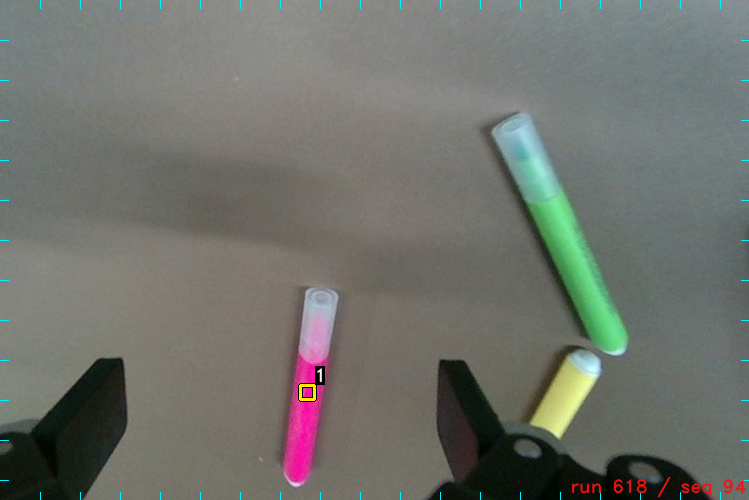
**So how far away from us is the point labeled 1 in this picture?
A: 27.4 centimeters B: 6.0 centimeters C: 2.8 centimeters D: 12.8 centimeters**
A

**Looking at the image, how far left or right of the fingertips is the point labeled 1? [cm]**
0.6 centimeters to the right

